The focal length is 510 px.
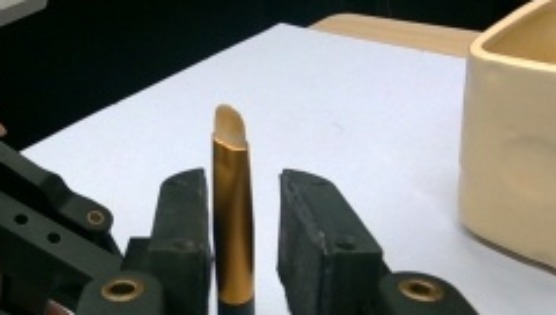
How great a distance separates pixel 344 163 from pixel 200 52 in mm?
1183

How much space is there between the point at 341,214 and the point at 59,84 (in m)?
1.180

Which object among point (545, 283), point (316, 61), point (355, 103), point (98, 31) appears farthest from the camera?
point (98, 31)

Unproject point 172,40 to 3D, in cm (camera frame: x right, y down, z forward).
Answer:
(-29.7, -32.8, 139.6)

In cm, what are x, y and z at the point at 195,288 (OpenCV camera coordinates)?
(-1.5, 2.3, 8.8)

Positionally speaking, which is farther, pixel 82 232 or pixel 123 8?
pixel 123 8

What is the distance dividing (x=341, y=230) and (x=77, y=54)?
1.207 metres

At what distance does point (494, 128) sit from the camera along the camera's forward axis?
248mm

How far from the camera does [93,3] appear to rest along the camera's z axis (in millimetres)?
1176

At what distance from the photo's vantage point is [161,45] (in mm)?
1365

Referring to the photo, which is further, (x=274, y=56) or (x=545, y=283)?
(x=274, y=56)

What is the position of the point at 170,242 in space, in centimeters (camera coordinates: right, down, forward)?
(-2.0, 1.5, 9.0)

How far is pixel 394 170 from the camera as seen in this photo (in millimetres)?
366

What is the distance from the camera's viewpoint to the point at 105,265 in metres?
0.108

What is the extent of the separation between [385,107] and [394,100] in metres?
0.014

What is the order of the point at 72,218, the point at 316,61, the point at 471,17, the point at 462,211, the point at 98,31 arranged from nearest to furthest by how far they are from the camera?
the point at 72,218 < the point at 462,211 < the point at 316,61 < the point at 98,31 < the point at 471,17

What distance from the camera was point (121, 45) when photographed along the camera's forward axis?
1263 millimetres

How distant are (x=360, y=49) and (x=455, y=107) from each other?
0.157m

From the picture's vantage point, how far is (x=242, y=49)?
0.608m

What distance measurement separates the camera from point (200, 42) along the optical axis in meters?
1.479

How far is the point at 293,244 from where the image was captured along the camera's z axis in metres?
0.114

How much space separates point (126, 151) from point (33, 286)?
1.121 feet

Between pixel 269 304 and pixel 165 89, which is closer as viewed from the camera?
pixel 269 304
